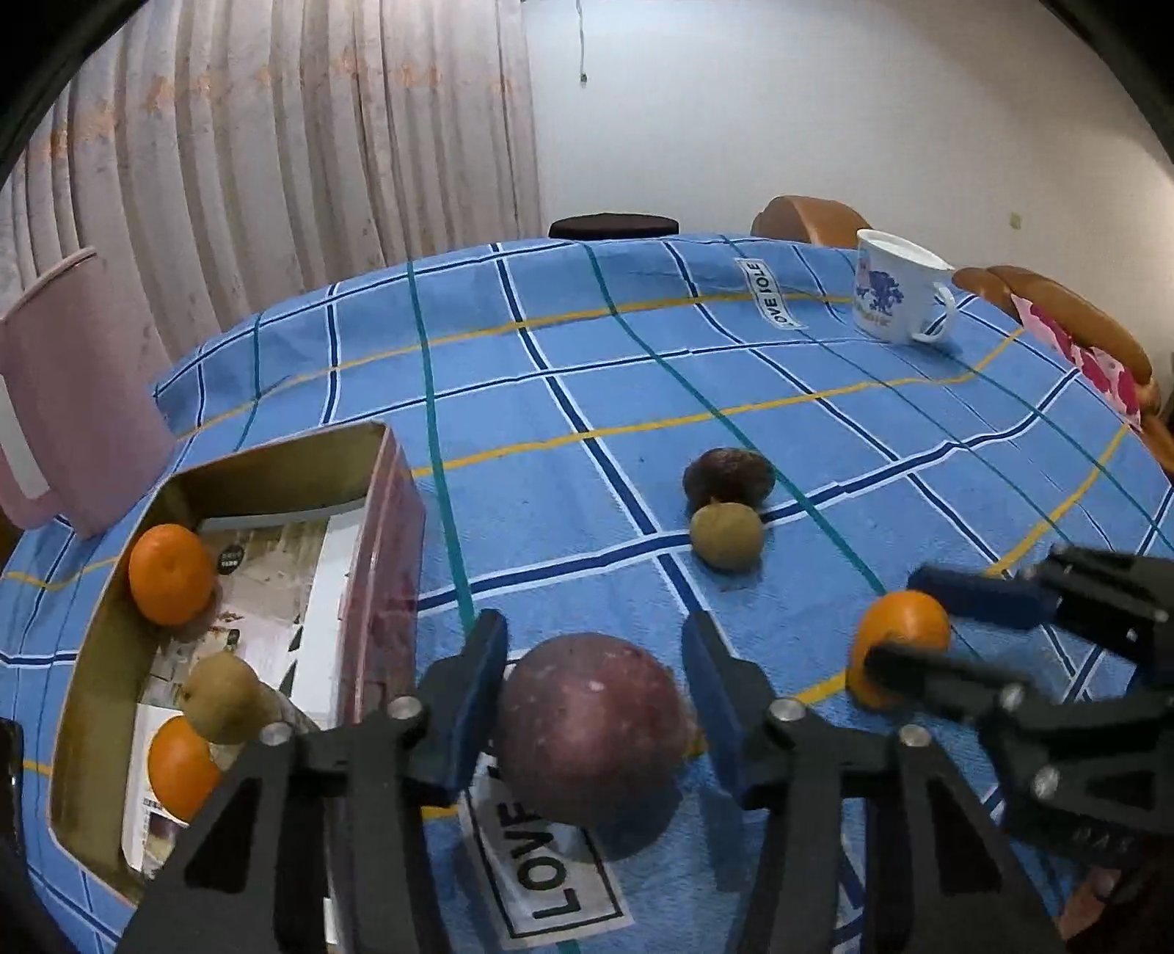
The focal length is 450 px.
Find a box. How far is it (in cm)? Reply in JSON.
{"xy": [340, 465], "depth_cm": 18.4}
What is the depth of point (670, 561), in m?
0.17
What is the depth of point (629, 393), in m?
0.26
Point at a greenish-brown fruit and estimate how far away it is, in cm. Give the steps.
Pixel: (727, 534)
Edge pixels: (690, 537), (764, 537)
Size in pixels = 764 − 690 = 74 px
True size ≈ 2.8 cm
Depth = focal length × true size / size in pixels = 450 × 2.8 / 74 = 17.0 cm
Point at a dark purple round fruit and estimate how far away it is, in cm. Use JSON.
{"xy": [593, 730], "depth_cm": 8.2}
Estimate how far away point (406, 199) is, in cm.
120.3
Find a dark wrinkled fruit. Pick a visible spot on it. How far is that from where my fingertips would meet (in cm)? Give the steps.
Where the fingertips would meet: pixel (590, 623), depth ≈ 13.1 cm
Dark wrinkled fruit: pixel (731, 475), depth ≈ 16.7 cm
Forward = object depth − fingertip depth = 16.7 − 13.1 = 3.6 cm
Right of the fingertips ≈ 5.4 cm
Down from the fingertips ≈ -4.6 cm
Straight-line distance = √(forward² + right² + down²) = √(3.6² + 5.4² + (-4.6)²) = 8.0 cm
